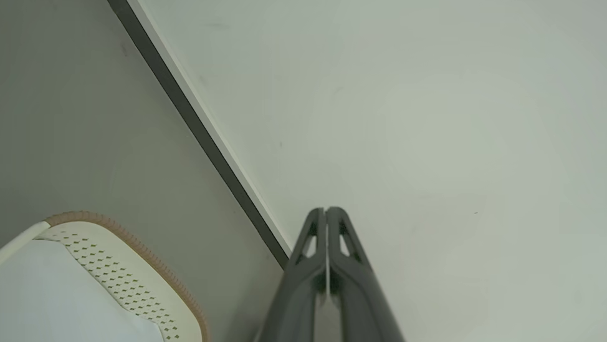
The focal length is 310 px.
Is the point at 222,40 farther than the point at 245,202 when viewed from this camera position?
No

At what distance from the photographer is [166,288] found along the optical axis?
16.90 inches

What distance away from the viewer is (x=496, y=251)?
790mm

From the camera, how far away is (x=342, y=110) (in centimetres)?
67.6

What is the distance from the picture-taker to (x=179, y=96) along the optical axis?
0.721m

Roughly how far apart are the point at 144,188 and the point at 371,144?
0.488m

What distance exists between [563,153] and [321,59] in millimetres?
560

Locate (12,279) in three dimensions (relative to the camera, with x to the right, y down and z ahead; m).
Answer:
(-0.327, 0.122, 0.335)

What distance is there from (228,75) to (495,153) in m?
0.615

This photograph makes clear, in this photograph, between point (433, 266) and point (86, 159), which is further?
point (433, 266)

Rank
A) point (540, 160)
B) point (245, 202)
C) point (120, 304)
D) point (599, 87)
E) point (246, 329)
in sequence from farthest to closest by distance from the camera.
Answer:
point (245, 202) → point (246, 329) → point (540, 160) → point (599, 87) → point (120, 304)

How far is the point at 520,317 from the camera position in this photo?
0.902 metres

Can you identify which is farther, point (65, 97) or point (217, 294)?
point (217, 294)

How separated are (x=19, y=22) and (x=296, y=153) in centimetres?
53.6

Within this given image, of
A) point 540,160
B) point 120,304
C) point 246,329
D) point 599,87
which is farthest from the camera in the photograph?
point 246,329

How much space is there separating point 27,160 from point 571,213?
108.4 centimetres

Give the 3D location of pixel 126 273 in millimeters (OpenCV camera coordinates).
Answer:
(-242, 141, 416)

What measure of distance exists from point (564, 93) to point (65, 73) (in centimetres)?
91.1

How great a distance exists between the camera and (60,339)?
0.366 metres

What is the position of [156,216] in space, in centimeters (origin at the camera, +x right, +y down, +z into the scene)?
(-29.0, 9.1, 60.9)

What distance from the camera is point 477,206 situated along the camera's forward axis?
0.730 metres

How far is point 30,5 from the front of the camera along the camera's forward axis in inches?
19.67

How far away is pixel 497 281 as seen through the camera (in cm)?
84.2
